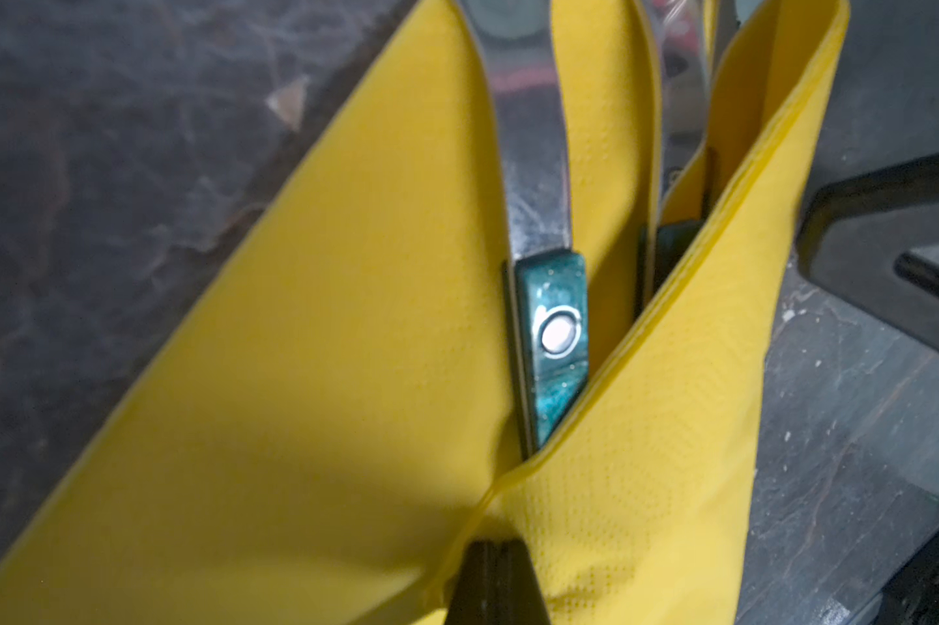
the paper napkin @ (280, 416) offset from gripper (L/R):
1.2 inches left.
the paper napkin @ (280, 416) offset above or below gripper aim (wrist camera):
1.8 inches up.
